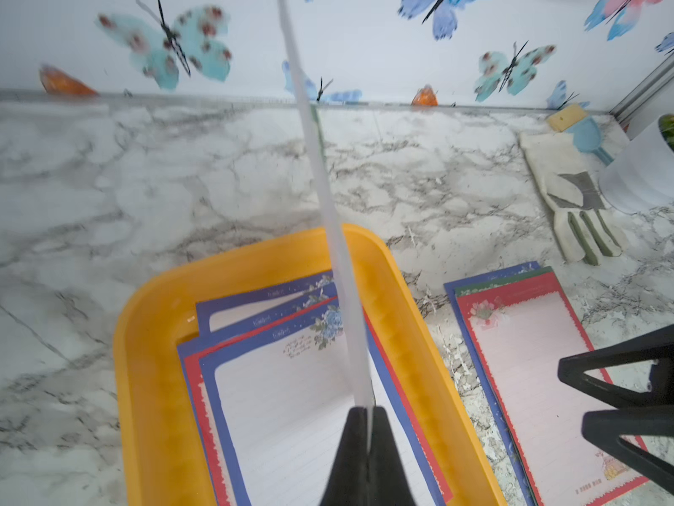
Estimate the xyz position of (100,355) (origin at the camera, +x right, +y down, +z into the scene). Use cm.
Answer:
(-21.9, 9.0, 28.3)

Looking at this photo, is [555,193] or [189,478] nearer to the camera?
[189,478]

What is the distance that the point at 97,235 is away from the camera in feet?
1.076

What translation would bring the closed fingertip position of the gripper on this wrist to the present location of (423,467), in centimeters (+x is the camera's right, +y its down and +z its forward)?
(6.9, 12.7, 14.9)

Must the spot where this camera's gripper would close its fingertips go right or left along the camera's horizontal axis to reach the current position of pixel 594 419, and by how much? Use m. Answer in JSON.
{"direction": "right", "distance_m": 0.147}

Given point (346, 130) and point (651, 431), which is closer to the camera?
point (651, 431)

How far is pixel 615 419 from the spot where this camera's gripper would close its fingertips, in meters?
0.165

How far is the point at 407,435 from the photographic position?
0.254m

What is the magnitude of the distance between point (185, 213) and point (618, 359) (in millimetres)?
414

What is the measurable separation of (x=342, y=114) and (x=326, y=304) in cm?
29.6

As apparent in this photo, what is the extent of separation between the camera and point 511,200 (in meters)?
0.443

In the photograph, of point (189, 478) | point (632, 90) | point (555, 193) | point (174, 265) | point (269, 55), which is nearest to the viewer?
point (189, 478)

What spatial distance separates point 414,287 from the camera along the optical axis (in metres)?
0.357

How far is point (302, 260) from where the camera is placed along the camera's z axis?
0.314 meters

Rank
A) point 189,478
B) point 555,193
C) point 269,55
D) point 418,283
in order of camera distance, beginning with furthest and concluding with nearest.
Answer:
point 555,193
point 269,55
point 418,283
point 189,478

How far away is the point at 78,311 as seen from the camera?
296 millimetres

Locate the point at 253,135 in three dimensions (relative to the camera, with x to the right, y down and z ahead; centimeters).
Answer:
(-11.5, -15.4, 41.2)

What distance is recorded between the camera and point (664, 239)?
1.543ft

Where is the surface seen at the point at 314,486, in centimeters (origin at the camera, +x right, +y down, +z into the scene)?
(-1.9, 19.9, 25.7)

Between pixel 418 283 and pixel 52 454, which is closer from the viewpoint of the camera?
pixel 52 454

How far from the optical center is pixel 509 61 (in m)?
0.491

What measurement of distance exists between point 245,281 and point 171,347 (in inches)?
3.41

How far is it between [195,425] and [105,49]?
440mm

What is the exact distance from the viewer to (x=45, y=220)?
32.7 cm

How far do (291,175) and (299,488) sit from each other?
330 mm

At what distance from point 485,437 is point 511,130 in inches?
19.38

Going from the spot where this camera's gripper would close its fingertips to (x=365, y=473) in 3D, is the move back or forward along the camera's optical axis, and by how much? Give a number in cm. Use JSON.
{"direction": "back", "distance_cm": 2.8}
